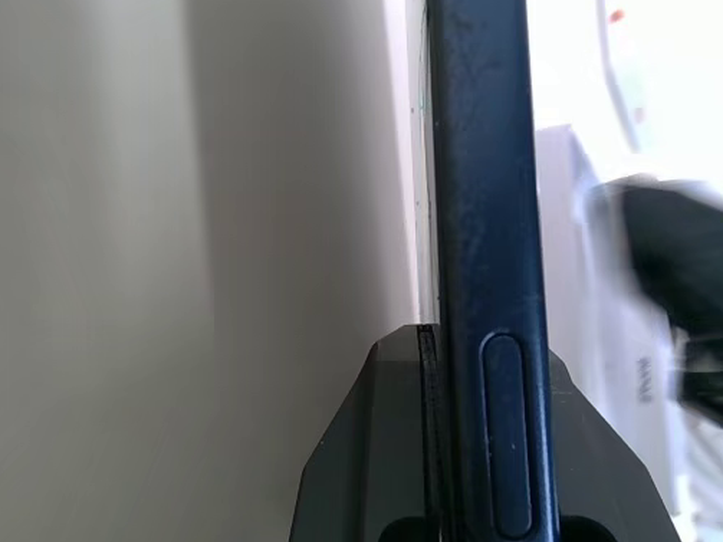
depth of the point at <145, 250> 8.8 centimetres
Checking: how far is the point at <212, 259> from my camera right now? 9.6 centimetres
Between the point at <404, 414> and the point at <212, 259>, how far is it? 4.6 centimetres
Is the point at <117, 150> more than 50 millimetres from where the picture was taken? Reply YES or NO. YES
